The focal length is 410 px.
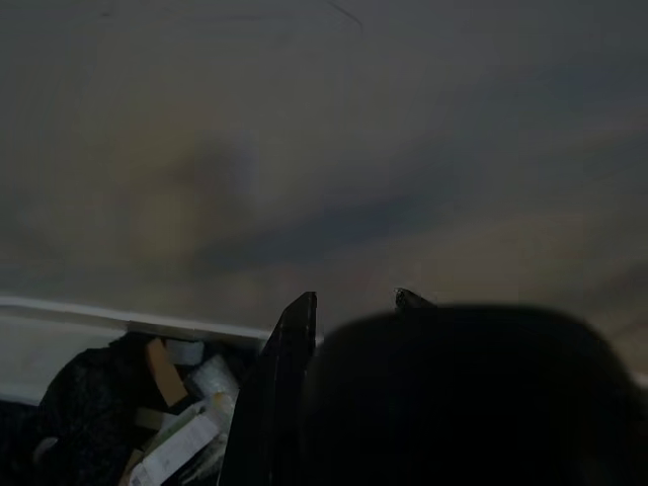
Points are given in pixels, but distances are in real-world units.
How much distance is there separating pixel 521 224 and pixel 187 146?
0.273 m

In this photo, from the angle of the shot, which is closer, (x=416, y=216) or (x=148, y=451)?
(x=416, y=216)

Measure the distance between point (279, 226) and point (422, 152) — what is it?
160mm

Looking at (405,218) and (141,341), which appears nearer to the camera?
(405,218)

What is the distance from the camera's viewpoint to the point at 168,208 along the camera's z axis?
0.383 m

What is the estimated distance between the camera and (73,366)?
688 millimetres

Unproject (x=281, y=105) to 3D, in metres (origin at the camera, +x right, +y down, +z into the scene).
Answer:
(-0.030, -0.086, 0.260)

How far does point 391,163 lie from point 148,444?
0.679 m

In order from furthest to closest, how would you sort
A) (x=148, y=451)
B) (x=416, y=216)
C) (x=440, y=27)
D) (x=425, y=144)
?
1. (x=148, y=451)
2. (x=416, y=216)
3. (x=425, y=144)
4. (x=440, y=27)

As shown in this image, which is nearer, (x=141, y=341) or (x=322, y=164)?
(x=322, y=164)

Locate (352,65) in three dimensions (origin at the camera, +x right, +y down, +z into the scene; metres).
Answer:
(0.013, -0.098, 0.228)

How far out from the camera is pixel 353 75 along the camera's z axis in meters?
0.234

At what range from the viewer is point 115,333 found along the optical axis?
2.593 feet

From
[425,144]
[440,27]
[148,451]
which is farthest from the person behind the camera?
[148,451]

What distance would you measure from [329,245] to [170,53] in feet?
0.745

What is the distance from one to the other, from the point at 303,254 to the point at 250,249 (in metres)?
0.057

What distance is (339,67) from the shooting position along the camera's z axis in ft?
0.756

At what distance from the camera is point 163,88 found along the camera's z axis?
0.257 m

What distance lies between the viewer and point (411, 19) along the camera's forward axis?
20.2 cm

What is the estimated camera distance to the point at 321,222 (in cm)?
37.4

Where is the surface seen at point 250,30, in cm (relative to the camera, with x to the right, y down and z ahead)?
(-4.1, -11.2, 21.7)

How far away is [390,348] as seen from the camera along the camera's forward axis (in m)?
0.093

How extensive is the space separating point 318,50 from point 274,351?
183 mm
